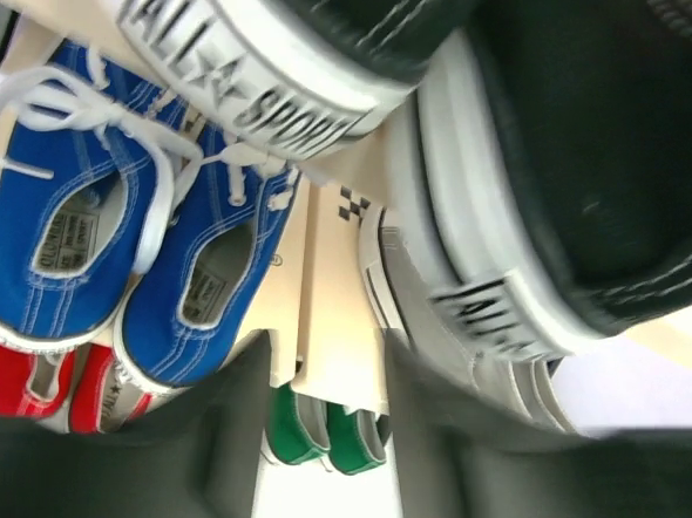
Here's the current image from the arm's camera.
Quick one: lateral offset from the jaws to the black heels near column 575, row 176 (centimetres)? right by 4.4
